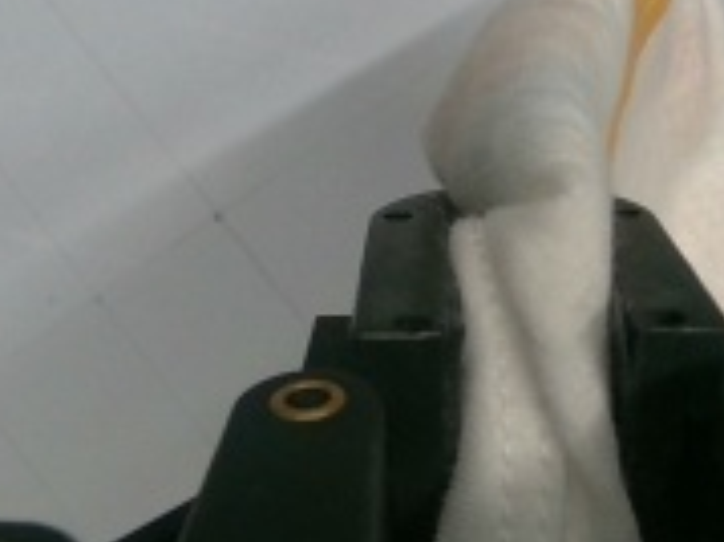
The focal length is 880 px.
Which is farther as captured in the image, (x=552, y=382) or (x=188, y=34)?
(x=188, y=34)

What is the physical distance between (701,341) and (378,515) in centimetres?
3.8

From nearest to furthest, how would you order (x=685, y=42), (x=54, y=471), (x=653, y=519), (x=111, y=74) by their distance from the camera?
1. (x=653, y=519)
2. (x=685, y=42)
3. (x=54, y=471)
4. (x=111, y=74)

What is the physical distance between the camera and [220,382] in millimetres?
182

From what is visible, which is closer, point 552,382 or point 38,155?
point 552,382

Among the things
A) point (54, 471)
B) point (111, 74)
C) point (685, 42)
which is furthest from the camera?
point (111, 74)

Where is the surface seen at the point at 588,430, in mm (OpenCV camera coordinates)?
(22, 16, 84)

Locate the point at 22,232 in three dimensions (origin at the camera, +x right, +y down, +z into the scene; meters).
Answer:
(-0.069, -0.007, 0.190)

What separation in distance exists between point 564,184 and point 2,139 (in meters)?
0.140

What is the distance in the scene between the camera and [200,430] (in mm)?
179

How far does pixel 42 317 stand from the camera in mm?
185

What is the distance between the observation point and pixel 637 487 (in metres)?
0.083

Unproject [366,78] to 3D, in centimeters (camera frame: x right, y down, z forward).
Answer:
(0.2, -4.3, 20.3)

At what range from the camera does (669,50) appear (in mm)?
133

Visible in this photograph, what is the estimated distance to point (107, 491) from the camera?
17.5cm

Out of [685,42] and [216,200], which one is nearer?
[685,42]

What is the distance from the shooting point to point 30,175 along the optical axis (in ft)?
0.633

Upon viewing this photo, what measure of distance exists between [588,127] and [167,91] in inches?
4.85

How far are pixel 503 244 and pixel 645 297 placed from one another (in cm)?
1.6

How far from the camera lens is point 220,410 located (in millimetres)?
181

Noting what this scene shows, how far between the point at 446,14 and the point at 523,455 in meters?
0.148

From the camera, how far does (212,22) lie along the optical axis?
205 mm
